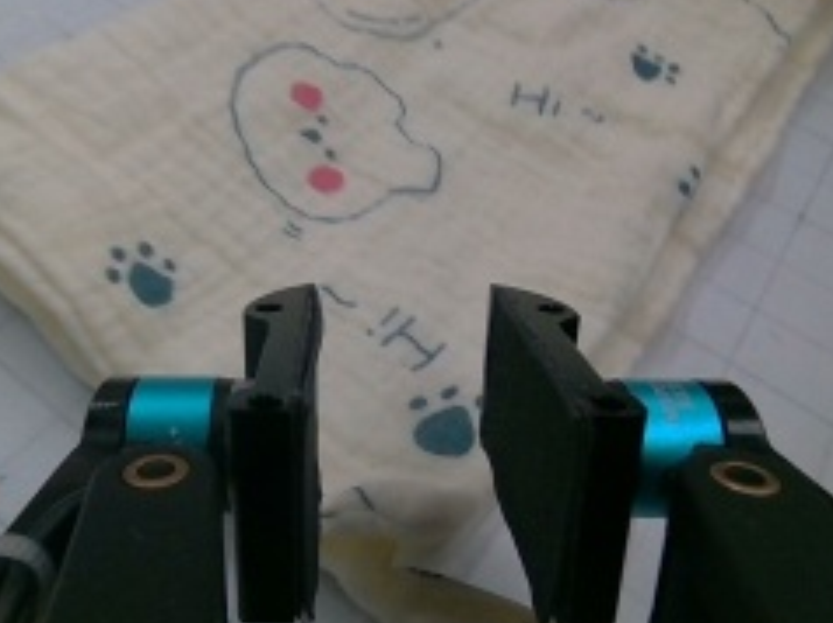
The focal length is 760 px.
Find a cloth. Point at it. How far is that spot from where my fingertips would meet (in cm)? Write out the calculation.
Where the fingertips would meet: pixel (394, 365), depth ≈ 11.4 cm
Cloth: pixel (460, 96), depth ≈ 21.0 cm
Forward = object depth - fingertip depth = 21.0 - 11.4 = 9.6 cm
Right of the fingertips ≈ 2.6 cm
Down from the fingertips ≈ -6.8 cm
Total distance = √(forward² + right² + down²) = √(9.6² + 2.6² + (-6.8)²) = 12.0 cm
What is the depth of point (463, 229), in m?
0.178
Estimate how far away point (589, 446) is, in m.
0.072
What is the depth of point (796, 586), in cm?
5.5
